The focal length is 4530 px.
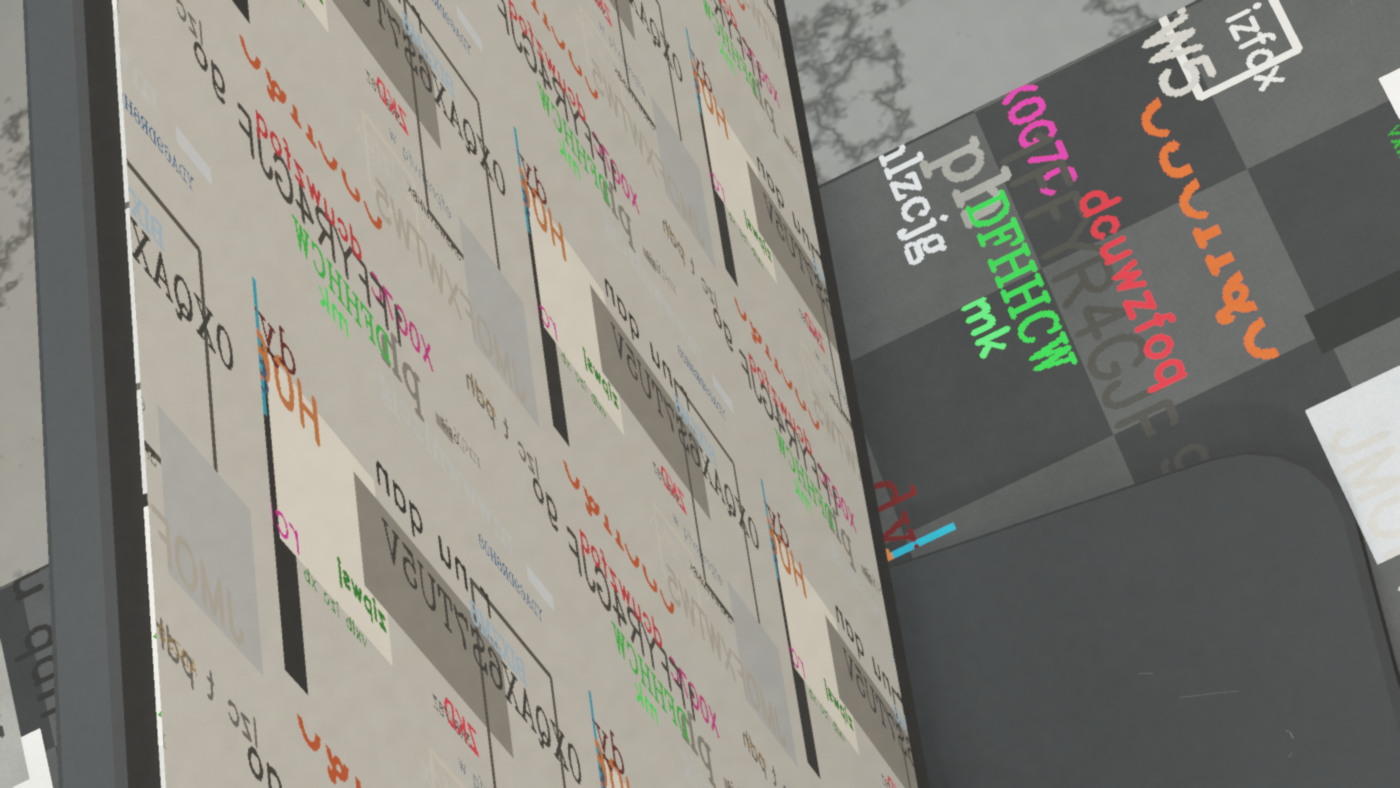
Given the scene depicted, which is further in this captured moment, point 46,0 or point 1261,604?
point 1261,604

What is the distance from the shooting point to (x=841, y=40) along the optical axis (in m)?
2.305

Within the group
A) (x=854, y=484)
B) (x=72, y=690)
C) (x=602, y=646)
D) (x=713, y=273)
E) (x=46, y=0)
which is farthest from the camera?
(x=854, y=484)

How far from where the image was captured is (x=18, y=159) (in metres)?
2.487

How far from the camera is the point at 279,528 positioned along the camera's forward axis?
0.542 metres

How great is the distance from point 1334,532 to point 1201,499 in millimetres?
31

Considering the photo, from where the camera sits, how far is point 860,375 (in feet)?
3.273

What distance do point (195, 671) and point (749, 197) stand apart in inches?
14.71

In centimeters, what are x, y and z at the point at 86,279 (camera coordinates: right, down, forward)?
(-6.9, -1.3, 51.3)

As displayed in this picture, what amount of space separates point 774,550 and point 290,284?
0.221 metres

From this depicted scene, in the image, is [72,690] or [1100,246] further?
[1100,246]

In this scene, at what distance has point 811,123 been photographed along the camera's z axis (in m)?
2.283

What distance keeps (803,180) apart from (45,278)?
0.414 meters

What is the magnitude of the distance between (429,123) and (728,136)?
0.664ft

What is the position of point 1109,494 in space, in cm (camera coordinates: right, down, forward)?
(8.5, 2.1, 94.3)

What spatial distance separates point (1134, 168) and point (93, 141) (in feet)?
1.648

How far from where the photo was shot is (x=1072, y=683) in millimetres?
921

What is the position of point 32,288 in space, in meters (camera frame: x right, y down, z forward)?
(-0.358, -0.057, 2.429)

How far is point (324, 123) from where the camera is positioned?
614 millimetres

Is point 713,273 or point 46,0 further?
point 713,273

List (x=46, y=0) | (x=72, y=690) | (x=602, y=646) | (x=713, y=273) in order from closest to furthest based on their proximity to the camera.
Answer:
1. (x=72, y=690)
2. (x=46, y=0)
3. (x=602, y=646)
4. (x=713, y=273)

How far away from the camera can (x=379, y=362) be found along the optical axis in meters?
0.602

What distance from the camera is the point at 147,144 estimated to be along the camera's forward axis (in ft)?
1.780
